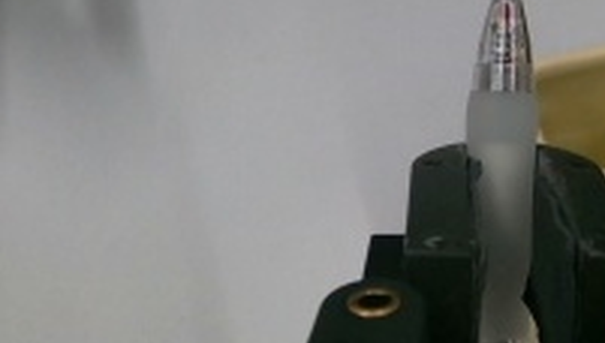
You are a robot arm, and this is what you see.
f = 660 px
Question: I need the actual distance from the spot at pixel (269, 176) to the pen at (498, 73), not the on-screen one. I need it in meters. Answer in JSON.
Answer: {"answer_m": 0.24}

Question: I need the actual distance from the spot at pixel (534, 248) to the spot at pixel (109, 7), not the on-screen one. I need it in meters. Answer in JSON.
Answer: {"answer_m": 0.34}

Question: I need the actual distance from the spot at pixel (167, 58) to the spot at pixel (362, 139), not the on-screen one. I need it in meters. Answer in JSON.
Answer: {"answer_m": 0.11}

